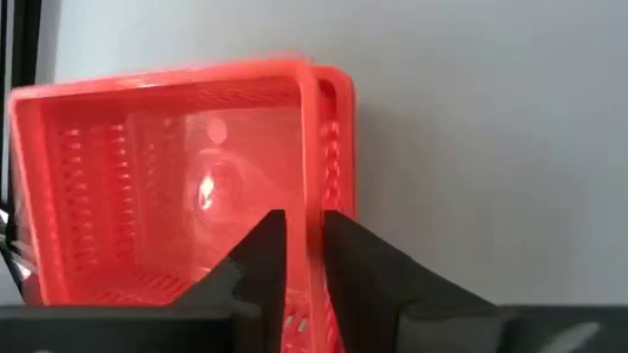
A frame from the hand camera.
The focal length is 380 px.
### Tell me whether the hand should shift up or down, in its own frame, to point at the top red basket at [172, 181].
down

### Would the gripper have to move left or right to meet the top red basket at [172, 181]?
left

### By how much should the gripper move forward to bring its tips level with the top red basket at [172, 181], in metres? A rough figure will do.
0.10 m

